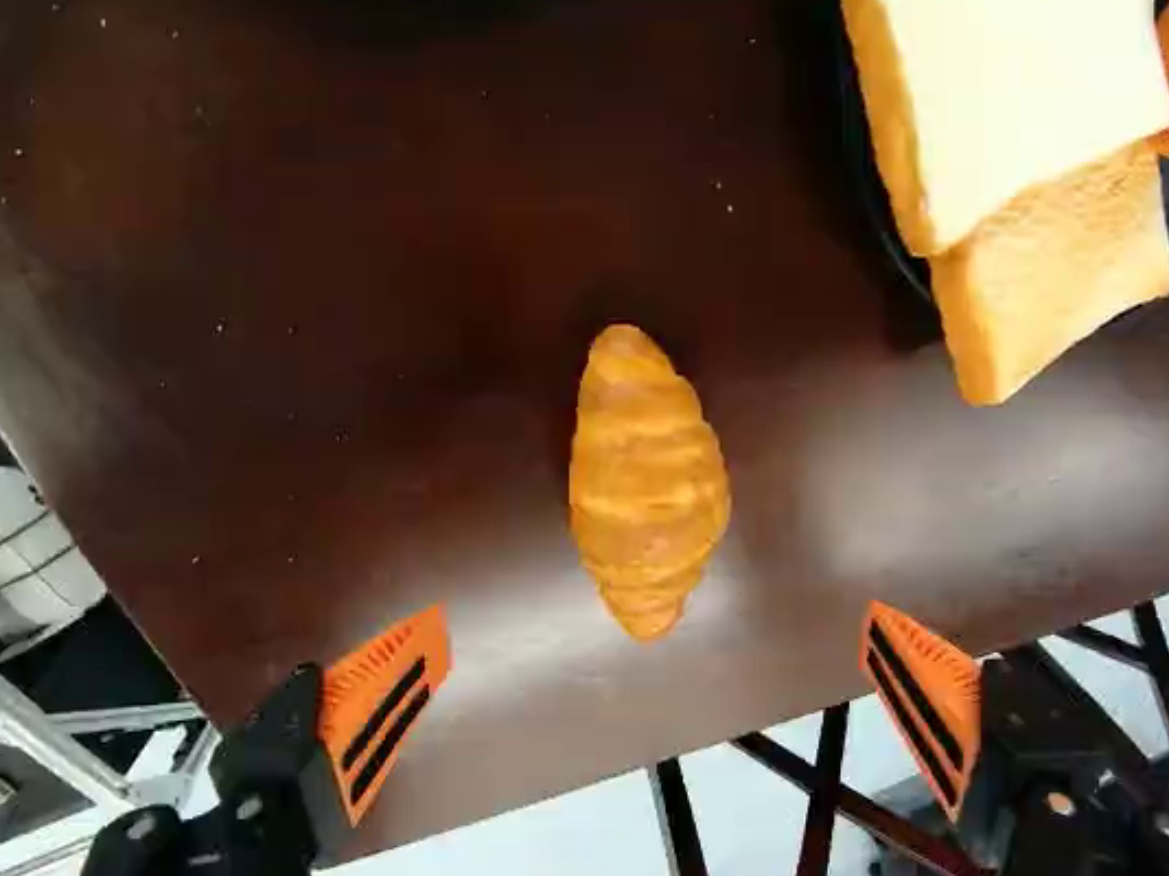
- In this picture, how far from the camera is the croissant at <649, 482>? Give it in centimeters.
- 19.3 centimeters.
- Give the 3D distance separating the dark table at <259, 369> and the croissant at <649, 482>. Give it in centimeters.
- It's about 14.2 centimeters.
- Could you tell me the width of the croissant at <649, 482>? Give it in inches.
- About 2.5 inches, judging by the image.
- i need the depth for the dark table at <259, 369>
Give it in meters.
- Looks like 0.179 meters.
